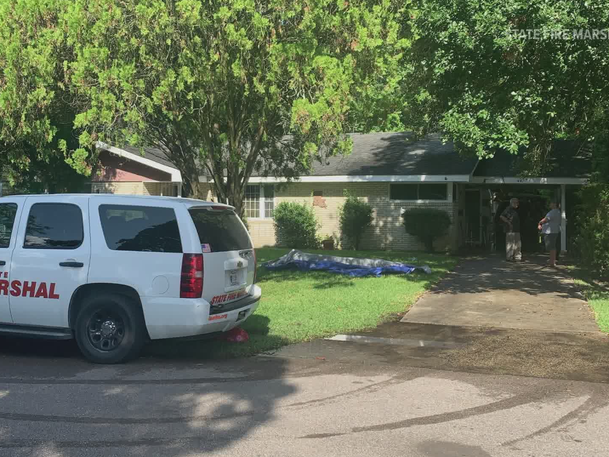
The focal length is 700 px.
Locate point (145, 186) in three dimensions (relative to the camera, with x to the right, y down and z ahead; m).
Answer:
(-5.61, -1.48, 24.55)

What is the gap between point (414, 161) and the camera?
2420 cm

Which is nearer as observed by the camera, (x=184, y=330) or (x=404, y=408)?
(x=404, y=408)

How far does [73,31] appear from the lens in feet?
37.4

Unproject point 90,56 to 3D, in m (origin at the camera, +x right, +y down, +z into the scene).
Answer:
(-3.46, -2.77, 11.21)

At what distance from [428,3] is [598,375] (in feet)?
31.0

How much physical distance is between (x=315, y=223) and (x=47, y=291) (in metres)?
17.2

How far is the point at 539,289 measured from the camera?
13.6m

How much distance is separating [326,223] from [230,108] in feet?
41.4

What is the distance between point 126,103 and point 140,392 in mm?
6458

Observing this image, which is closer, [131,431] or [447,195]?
[131,431]

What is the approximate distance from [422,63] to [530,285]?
23.2ft

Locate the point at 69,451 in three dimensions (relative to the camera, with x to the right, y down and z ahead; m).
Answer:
(-1.59, 1.51, 4.69)

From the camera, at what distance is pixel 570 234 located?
75.9 ft

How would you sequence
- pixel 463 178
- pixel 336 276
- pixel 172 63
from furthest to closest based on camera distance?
1. pixel 463 178
2. pixel 336 276
3. pixel 172 63

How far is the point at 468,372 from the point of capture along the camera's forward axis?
24.0 feet

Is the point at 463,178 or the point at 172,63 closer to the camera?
the point at 172,63

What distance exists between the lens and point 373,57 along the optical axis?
1187cm

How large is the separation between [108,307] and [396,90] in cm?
1798

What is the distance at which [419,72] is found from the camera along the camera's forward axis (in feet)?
62.6

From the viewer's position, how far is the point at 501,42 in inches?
464

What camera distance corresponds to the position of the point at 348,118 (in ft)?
41.1

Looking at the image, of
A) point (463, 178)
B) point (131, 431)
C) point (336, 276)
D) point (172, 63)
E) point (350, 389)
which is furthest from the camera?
point (463, 178)
